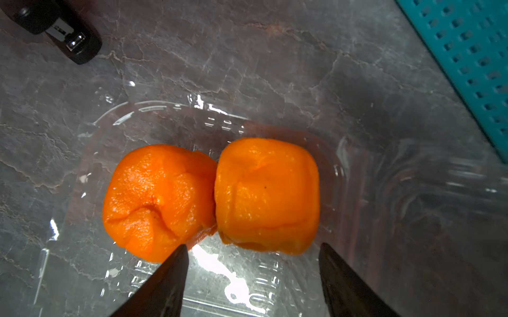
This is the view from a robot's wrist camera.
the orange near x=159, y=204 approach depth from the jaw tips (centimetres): 1.9
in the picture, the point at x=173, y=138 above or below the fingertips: above
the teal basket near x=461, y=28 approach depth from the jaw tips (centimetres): 8.9
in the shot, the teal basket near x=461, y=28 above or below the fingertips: above
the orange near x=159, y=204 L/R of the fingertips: left
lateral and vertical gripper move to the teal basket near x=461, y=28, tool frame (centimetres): 14.8 to the right and 10.7 up
